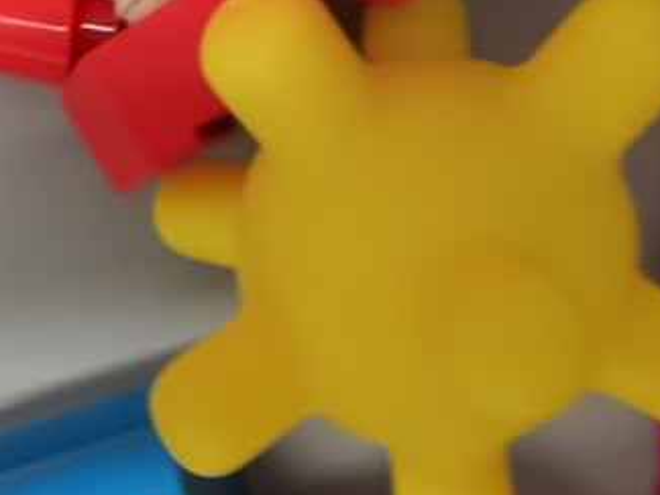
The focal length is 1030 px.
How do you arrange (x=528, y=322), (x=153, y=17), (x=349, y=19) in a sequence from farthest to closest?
(x=349, y=19)
(x=153, y=17)
(x=528, y=322)

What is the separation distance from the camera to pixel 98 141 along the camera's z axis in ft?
0.428

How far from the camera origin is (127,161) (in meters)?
0.129

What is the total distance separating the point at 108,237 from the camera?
15.8 cm

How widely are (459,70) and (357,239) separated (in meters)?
0.023

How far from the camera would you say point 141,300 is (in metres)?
0.161

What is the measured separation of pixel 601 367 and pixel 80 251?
81mm

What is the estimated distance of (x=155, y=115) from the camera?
0.125 metres

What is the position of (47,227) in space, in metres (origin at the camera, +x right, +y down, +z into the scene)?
(-0.043, -0.003, 0.158)

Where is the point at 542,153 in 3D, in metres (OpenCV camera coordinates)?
(0.023, -0.010, 0.112)

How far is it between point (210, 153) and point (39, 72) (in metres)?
0.027

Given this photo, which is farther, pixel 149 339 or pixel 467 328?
pixel 149 339

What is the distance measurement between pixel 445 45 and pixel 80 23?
4.8cm

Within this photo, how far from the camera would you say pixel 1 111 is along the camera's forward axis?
15.3 centimetres

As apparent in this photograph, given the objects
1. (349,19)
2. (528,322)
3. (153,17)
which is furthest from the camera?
(349,19)

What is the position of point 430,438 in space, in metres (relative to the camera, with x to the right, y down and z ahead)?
(0.011, 0.021, 0.113)

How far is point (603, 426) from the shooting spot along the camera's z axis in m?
0.170

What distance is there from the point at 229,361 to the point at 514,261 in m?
0.034

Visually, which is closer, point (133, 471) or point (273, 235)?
point (273, 235)

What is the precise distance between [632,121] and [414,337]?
0.111 feet

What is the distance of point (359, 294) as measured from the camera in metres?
0.108

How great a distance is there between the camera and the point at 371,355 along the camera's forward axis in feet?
0.357

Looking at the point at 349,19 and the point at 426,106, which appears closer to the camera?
the point at 426,106
